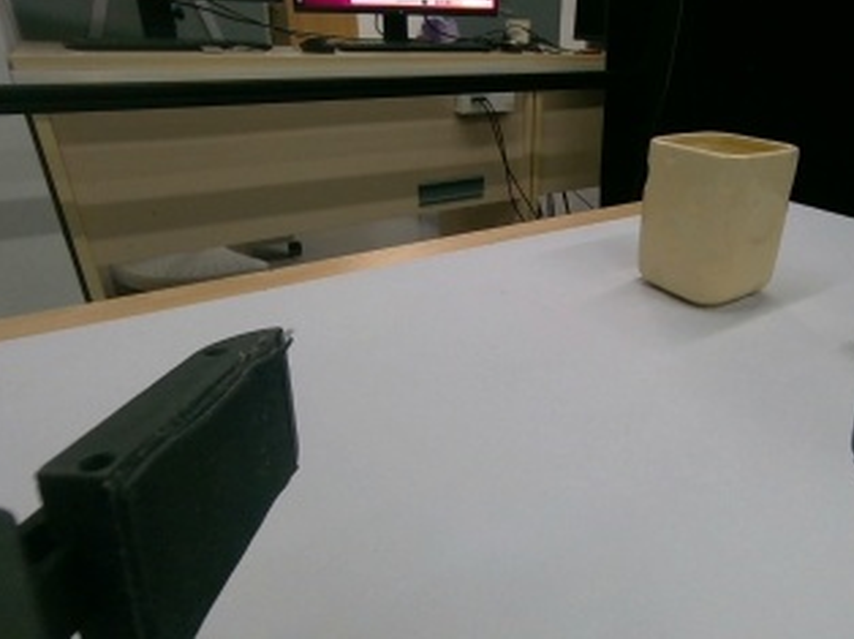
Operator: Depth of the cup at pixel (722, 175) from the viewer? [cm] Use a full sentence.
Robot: Along the camera's viewing axis, the cup at pixel (722, 175) is 38.3 cm out.
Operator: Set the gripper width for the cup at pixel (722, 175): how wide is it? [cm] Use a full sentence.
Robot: The breadth of the cup at pixel (722, 175) is about 9.8 cm.
